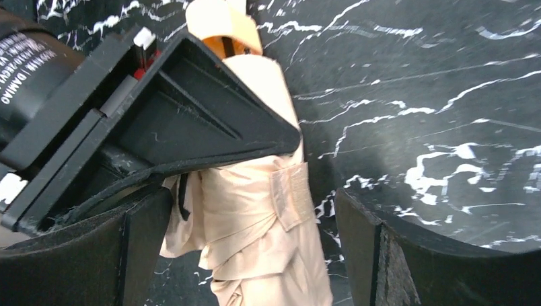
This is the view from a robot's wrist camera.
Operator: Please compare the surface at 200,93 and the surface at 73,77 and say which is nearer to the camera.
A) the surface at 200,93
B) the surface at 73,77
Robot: B) the surface at 73,77
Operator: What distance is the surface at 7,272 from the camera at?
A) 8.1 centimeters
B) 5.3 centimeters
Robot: B) 5.3 centimeters
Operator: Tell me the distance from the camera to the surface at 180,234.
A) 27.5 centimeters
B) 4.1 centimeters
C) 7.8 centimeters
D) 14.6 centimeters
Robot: D) 14.6 centimeters
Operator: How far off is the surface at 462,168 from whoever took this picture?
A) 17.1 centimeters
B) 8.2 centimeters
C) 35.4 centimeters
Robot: A) 17.1 centimeters
